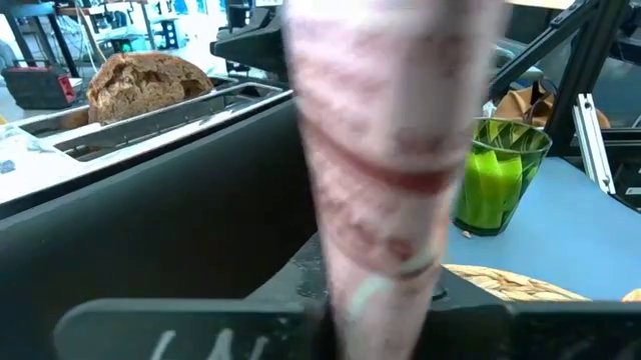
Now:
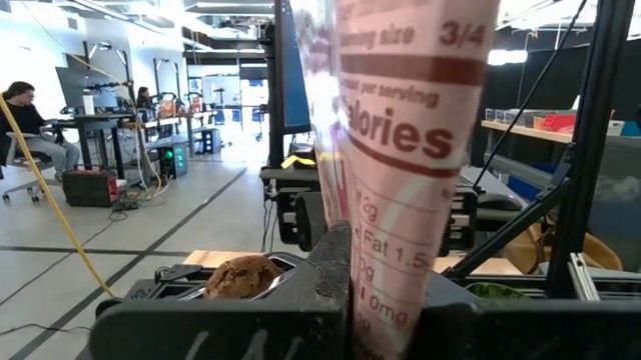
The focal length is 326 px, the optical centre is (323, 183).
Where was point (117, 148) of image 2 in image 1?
[61, 40]
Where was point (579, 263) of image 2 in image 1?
[587, 105]
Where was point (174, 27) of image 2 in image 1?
out of view
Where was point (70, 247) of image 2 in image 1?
hidden
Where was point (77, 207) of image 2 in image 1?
[31, 110]
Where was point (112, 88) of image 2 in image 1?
out of view
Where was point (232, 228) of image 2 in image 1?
hidden
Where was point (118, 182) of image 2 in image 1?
[72, 81]
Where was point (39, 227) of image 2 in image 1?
out of view
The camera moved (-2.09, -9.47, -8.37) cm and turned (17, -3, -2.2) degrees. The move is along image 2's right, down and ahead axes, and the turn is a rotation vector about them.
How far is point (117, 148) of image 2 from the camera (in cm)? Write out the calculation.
Same point in image 1: (61, 40)
Lens distortion: small
With the camera's turn undone = (61, 40) rotated by (-17, 3, 2.2) degrees = (110, 140)
Shift in y = 140 - 148 = -8 px, too small to triangulate
Estimated depth ≈ 372.6 cm
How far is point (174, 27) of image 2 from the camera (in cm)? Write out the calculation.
Same point in image 1: out of view, so can't triangulate
Estimated depth ≈ 462.8 cm
